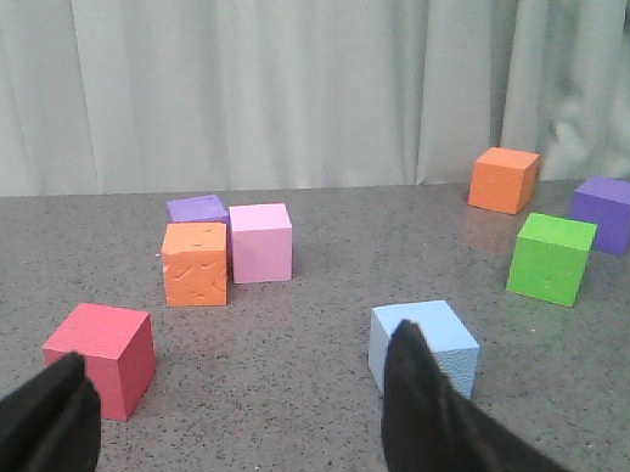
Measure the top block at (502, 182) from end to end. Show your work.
Real size ≈ 7.8 cm
Endpoints: (498, 210), (509, 149)
Size in pixels = sqrt((509 - 498)^2 + (210 - 149)^2) = 62 px
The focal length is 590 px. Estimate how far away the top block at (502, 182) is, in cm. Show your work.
Distance = focal length * real size / size in pixels = 590 * 7.8 / 62 = 74.2 cm
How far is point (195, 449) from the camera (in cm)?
42.6
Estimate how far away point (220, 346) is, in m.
0.529
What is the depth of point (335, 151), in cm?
81.1
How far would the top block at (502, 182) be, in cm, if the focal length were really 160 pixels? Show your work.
Distance = focal length * real size / size in pixels = 160 * 7.8 / 62 = 20.1 cm
